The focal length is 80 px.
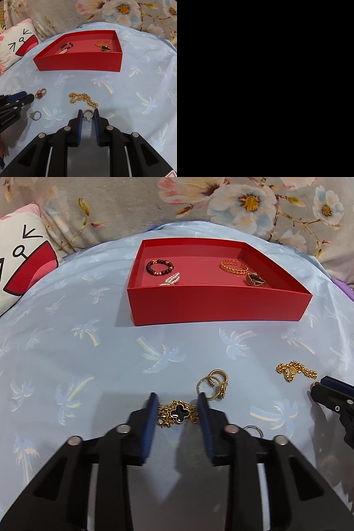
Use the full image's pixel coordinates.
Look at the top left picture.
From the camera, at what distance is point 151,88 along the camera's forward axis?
0.460ft

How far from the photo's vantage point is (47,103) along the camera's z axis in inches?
5.88

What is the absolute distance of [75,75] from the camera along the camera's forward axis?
0.192 meters

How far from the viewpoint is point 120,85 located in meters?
0.159

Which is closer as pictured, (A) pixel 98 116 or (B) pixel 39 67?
(A) pixel 98 116

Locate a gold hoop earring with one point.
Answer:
[88,112]

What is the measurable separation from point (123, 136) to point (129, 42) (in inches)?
14.03

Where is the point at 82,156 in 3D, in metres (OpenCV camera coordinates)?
(-0.008, 0.089, 0.085)

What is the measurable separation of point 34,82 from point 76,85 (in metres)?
0.131

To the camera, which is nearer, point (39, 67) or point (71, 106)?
point (71, 106)

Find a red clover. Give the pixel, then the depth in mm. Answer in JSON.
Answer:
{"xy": [41, 93], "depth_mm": 161}

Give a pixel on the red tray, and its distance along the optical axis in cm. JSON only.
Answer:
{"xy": [79, 62], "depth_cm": 18.7}

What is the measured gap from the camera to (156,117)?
0.100 meters

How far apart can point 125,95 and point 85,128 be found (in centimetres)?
8.9

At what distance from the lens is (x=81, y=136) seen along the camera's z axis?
10.4 cm

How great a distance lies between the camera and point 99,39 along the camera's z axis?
33.8 centimetres

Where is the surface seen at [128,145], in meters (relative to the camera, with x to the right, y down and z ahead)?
(0.038, 0.054, 0.061)

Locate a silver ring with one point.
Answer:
(35, 115)

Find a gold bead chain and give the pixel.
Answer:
(84, 100)

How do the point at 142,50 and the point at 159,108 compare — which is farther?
the point at 142,50

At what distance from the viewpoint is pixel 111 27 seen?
34.4cm

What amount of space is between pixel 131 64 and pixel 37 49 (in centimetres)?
48.0
